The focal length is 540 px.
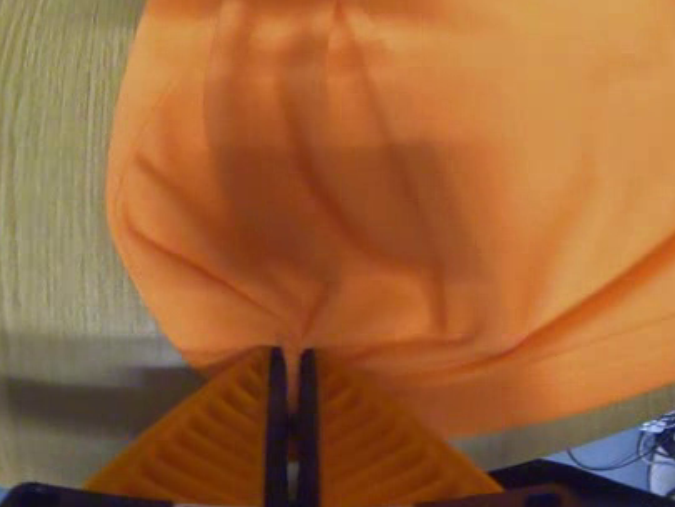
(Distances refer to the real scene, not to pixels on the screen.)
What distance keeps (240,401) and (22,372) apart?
75 mm

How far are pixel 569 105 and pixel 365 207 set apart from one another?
88 millimetres

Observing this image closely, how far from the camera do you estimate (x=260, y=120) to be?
0.514 feet

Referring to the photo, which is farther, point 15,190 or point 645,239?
point 645,239

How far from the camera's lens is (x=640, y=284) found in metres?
0.17

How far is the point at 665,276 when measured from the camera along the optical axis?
174 mm

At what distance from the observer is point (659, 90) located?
18.2 centimetres

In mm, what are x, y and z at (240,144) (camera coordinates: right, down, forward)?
(-29, -37, 156)

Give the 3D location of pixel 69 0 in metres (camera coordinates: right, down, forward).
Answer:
(-0.099, -0.102, 0.157)

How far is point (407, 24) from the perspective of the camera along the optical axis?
167 millimetres

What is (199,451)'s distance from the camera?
0.351 feet

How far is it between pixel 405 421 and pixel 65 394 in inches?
3.99

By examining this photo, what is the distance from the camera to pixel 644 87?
18.0 centimetres

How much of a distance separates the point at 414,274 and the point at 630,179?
3.67 inches

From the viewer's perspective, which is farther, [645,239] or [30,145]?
[645,239]

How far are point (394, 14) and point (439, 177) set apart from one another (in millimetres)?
68

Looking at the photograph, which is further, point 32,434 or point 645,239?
point 645,239

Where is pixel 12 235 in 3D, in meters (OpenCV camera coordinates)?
(-0.102, -0.002, 0.148)

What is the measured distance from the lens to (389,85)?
16.4 centimetres

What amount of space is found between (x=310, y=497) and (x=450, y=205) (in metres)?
0.10

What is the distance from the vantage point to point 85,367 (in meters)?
0.15
